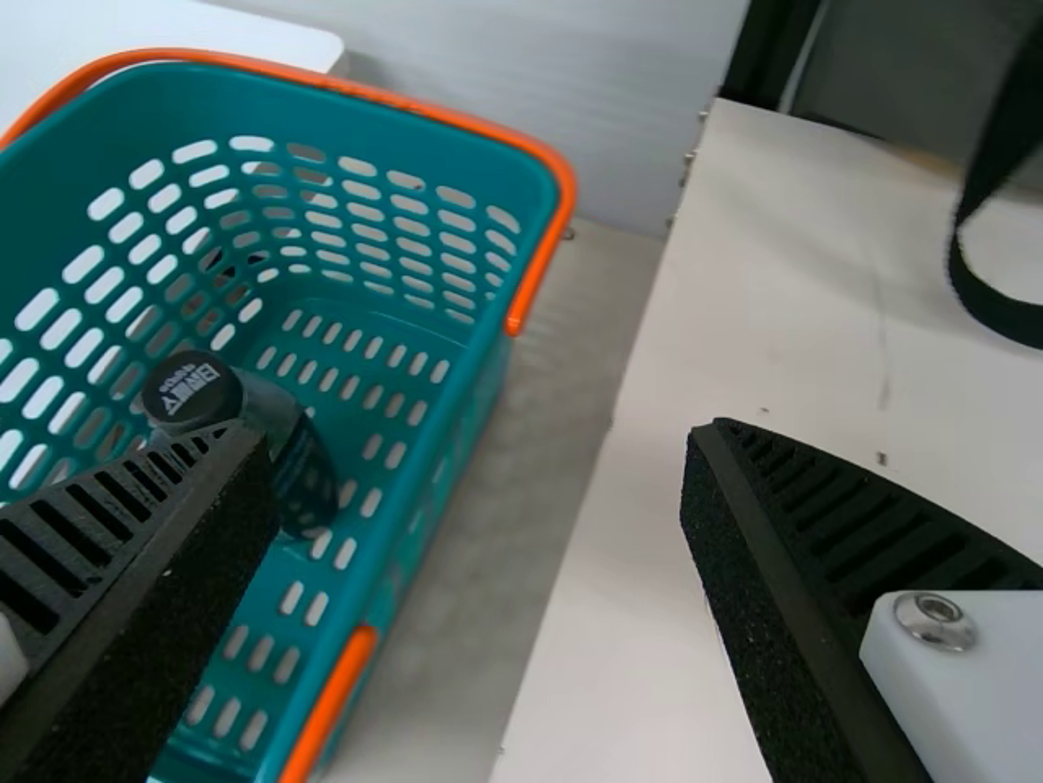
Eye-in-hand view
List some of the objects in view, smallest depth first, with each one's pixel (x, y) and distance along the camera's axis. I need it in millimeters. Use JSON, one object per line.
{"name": "black strap", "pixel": [1012, 132], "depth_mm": 220}
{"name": "black bottle", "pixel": [188, 390], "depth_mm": 281}
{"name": "teal plastic basket", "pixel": [367, 255], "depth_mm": 456}

